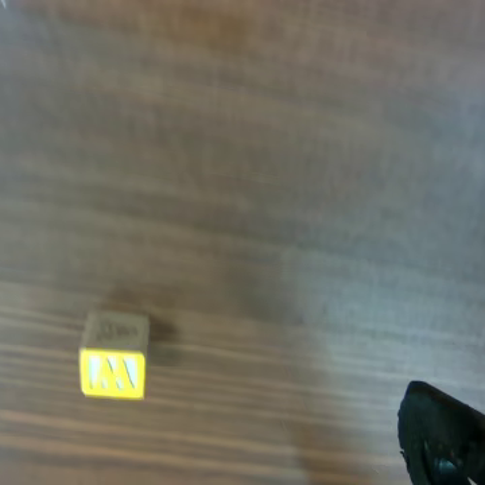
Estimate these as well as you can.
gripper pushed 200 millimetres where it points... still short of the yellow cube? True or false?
false
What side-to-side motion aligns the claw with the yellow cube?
35 millimetres to the left
